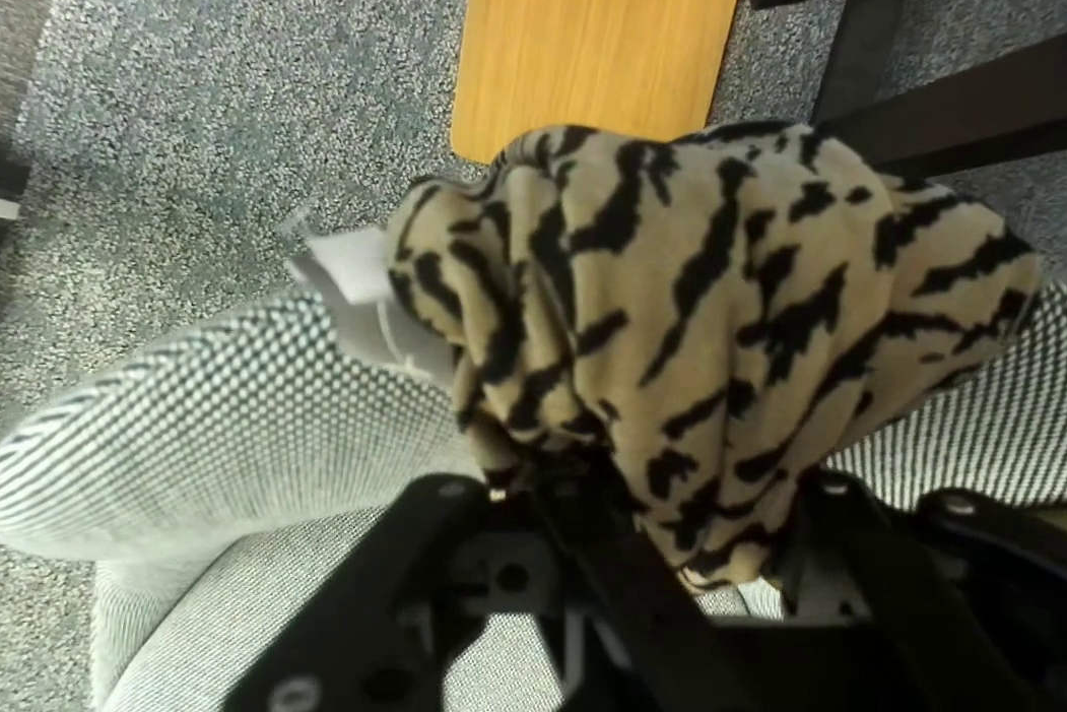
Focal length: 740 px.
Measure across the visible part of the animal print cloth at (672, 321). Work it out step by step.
True size ≈ 6.8 cm
Endpoints: (586, 448), (807, 125)
Apparent size = √((807 - 586)² + (448 - 125)²) = 391 px
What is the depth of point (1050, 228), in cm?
110.1
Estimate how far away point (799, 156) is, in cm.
12.2
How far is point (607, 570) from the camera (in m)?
0.10
